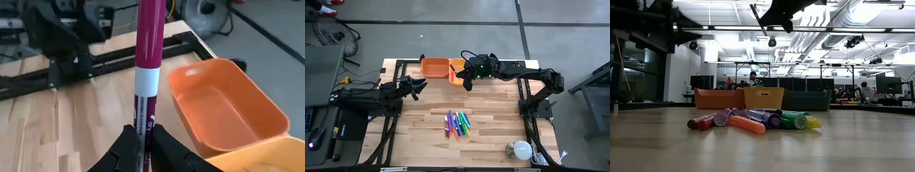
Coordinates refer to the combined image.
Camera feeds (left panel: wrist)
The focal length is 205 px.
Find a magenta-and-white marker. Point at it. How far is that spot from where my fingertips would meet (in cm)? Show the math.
Where the fingertips would meet: pixel (144, 133), depth ≈ 10.9 cm
Magenta-and-white marker: pixel (150, 43), depth ≈ 8.6 cm
Ahead = object depth − fingertip depth = 8.6 − 10.9 = -2.3 cm
Right of the fingertips ≈ 0.0 cm
Down from the fingertips ≈ -4.2 cm
Distance = √(ahead² + right² + down²) = √((-2.3)² + 0.0² + (-4.2)²) = 4.8 cm
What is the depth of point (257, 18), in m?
2.24
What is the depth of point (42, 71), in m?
0.60
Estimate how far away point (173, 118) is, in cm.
45.0
